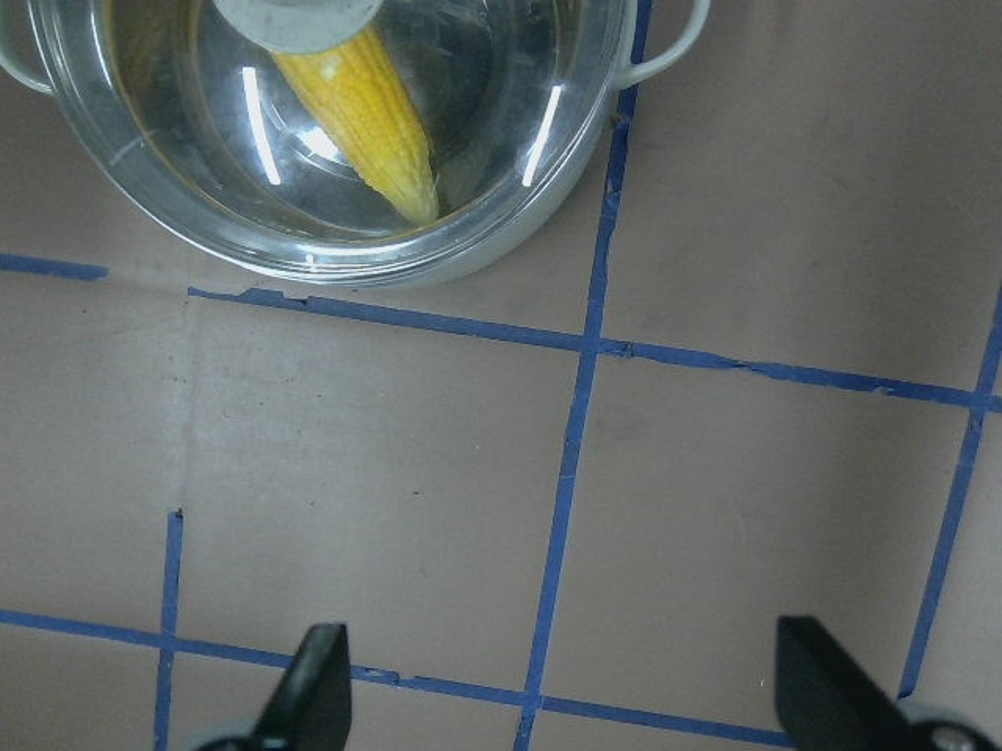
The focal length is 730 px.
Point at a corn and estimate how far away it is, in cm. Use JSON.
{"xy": [349, 85], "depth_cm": 32.9}
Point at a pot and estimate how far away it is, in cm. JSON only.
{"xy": [182, 108], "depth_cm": 33.6}
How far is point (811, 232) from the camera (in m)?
0.419
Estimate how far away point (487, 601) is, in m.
0.464
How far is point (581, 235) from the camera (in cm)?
42.6
